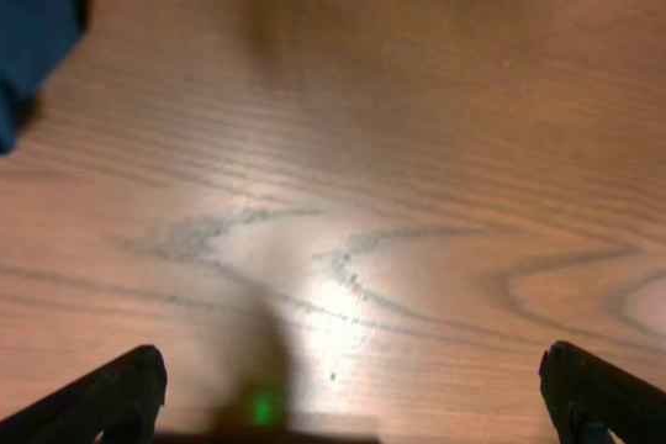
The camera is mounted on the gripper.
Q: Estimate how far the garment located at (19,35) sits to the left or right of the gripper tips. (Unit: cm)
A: left 14.0
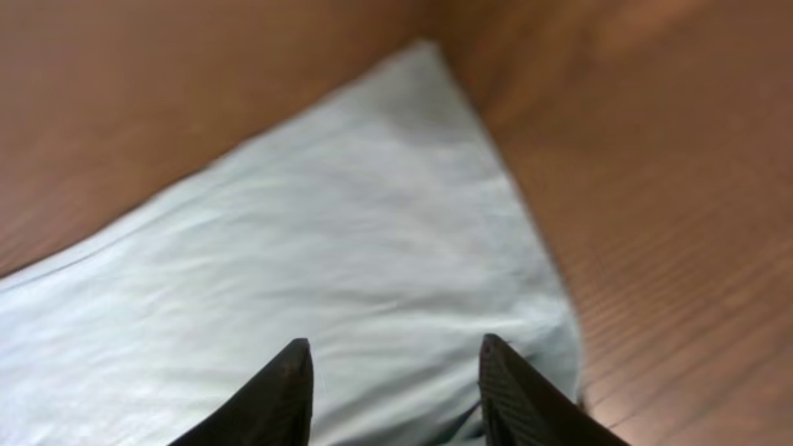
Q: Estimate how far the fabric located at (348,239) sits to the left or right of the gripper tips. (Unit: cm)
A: left 2.3
